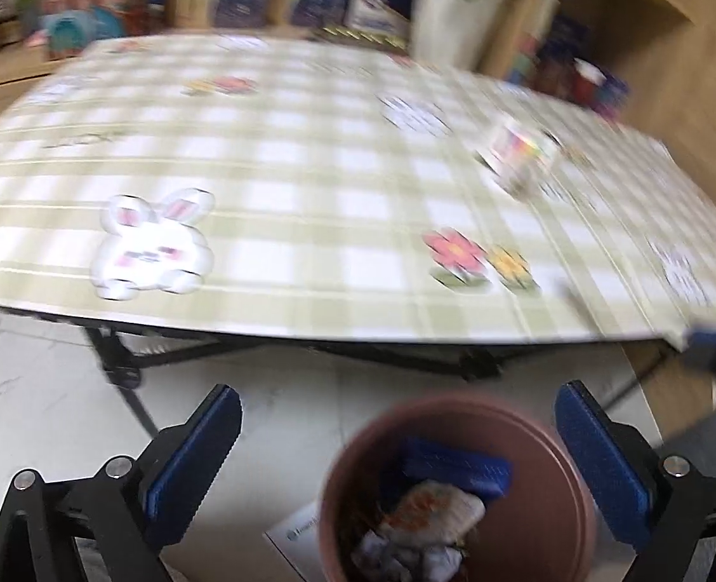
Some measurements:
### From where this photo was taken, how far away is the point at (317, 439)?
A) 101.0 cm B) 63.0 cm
B

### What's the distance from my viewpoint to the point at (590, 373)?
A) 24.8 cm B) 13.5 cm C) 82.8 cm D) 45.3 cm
C

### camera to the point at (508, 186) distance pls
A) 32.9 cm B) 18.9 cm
A

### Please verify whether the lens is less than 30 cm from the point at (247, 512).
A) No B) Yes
A

